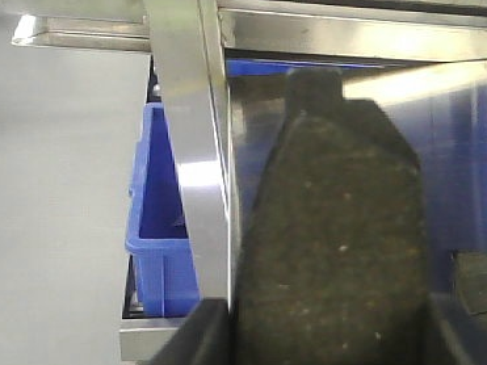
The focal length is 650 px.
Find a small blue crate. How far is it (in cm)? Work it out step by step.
Location: (159, 221)
Opposite edges: (138, 143), (171, 316)
Size in the image = √((171 − 138)² + (316 − 143)²) = 176 px
Actual size ≈ 26.4 cm
Distance from the camera = focal length × actual size ÷ size in the image = 650 × 26.4 ÷ 176 = 97.5 cm
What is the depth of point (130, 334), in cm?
91.4
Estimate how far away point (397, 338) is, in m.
0.11
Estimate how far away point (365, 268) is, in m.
0.11
